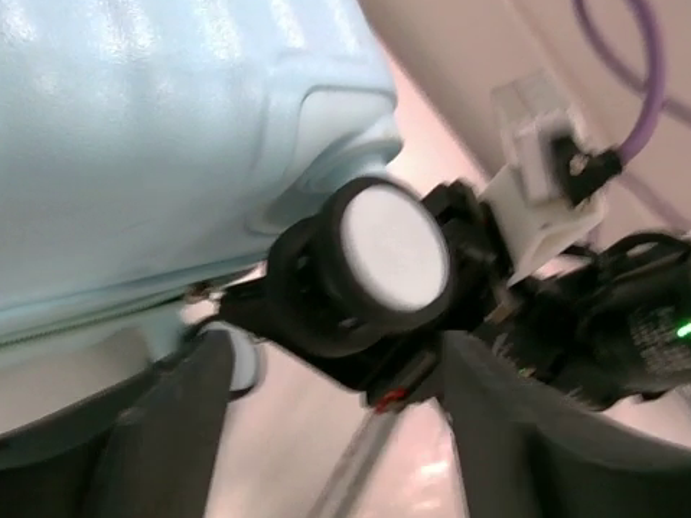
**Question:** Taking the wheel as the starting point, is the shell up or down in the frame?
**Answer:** Up

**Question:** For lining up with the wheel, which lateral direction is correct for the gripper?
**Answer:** Right

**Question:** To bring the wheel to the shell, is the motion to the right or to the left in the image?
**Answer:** Left

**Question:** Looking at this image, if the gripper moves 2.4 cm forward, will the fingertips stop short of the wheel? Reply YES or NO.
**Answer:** YES

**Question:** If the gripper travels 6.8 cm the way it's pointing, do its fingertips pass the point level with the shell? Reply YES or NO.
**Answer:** YES

